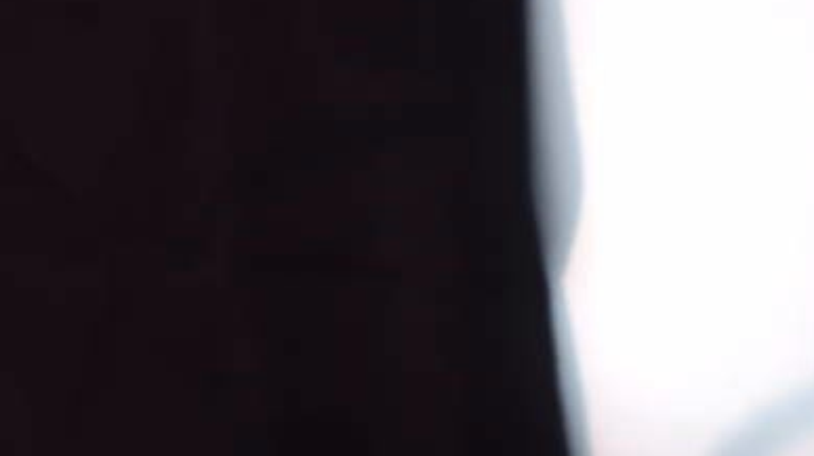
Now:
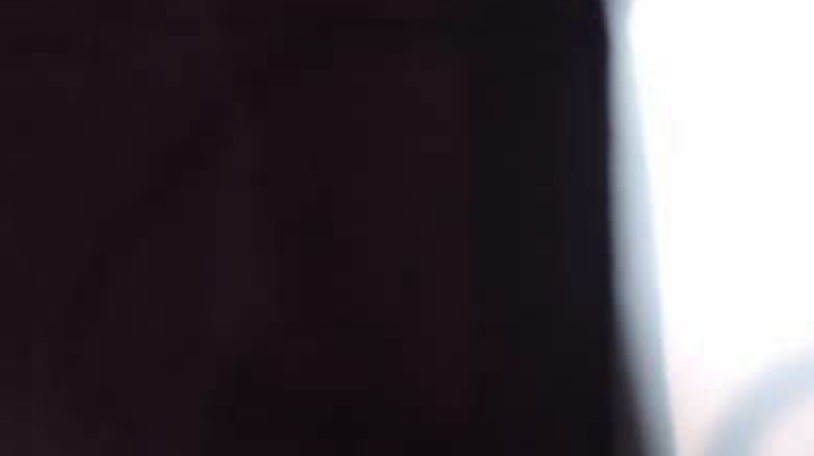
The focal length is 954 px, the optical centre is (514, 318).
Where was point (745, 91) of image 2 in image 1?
[661, 306]
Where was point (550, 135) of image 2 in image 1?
[499, 327]
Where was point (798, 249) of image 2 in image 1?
[710, 438]
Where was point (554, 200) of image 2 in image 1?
[503, 382]
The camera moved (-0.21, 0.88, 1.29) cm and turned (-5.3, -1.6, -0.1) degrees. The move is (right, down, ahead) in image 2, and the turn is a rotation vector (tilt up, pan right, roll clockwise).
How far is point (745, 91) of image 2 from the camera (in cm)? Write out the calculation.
Match in image 1: (661, 306)
Lens distortion: small
Corrected for the turn = (661, 306) rotated by (5.3, 1.6, 0.1) degrees = (689, 217)
Shift in y = 217 − 91 = 126 px
Pixels from centre = 217 − 318 = -101 px
Depth = (focal length × move down − pixels from centre × move ahead) / shift = (954 × 0.88 − (-101) × 1.29) / 126 = (839.52 − (-130.29)) / 126 = 969.81 / 126 = 7.7 cm
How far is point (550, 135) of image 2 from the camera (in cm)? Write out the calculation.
Match in image 1: (499, 327)
Lens distortion: small
Corrected for the turn = (499, 327) rotated by (5.3, 1.6, 0.1) degrees = (526, 239)
Shift in y = 239 − 135 = 104 px
Pixels from centre = 239 − 318 = -79 px
Depth = (focal length × move down − pixels from centre × move ahead) / shift = (954 × 0.88 − (-79) × 1.29) / 104 = (839.52 − (-101.91)) / 104 = 941.43 / 104 = 9.1 cm
